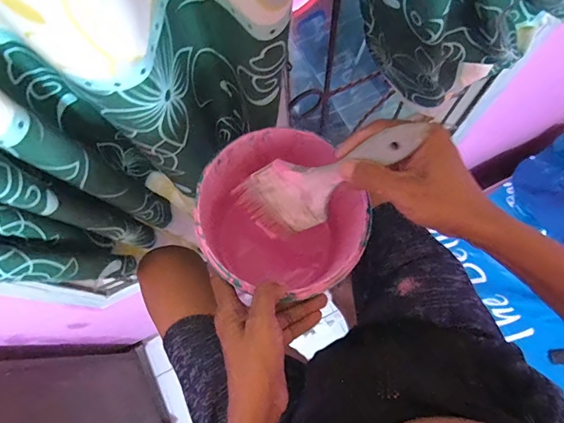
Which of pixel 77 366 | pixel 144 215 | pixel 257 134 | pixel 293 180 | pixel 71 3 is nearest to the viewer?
pixel 71 3

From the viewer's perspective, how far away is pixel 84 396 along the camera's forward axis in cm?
141.3

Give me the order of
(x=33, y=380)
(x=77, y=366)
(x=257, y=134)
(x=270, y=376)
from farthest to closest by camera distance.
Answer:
(x=77, y=366) → (x=33, y=380) → (x=257, y=134) → (x=270, y=376)

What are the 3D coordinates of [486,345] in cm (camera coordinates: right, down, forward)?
(21.2, 14.0, 41.5)

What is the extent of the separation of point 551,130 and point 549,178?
0.217 metres

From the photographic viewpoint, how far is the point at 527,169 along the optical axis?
1.711 m

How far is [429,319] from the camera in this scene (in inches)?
16.70

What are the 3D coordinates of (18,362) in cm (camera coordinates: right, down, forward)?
(-81.9, 47.2, 124.3)

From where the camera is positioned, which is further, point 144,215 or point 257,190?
point 144,215

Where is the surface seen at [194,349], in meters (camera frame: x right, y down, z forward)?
(-0.098, 0.155, 0.450)

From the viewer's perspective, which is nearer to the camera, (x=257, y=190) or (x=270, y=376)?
(x=270, y=376)

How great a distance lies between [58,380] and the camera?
4.431 feet

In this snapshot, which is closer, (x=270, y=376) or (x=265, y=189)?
(x=270, y=376)

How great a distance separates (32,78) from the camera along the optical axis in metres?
0.361

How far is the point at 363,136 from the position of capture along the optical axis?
1.040ft

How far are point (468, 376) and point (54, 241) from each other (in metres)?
0.478

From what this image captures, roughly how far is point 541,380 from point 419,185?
10.75 inches

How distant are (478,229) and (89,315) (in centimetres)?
148.1

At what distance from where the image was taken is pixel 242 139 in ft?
1.302

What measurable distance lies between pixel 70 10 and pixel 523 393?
0.488m

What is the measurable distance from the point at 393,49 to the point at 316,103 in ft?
0.938

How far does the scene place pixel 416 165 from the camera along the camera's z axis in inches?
11.55

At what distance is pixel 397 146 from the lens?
0.293 metres
